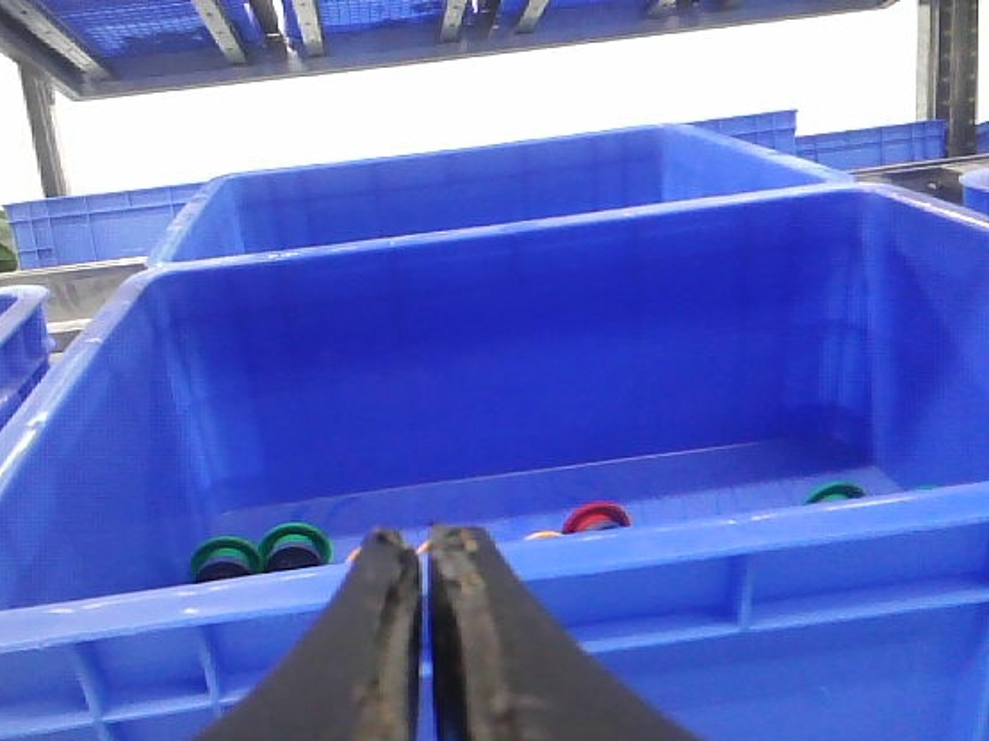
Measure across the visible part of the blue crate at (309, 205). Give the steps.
Actual size: about 42.2 cm
Opposite edges: (176, 222), (774, 152)
Apparent size = sqrt((774 - 176)^2 + (222 - 152)^2) = 602 px
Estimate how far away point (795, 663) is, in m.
0.23
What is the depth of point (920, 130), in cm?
170.4
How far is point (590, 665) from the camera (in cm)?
8.0
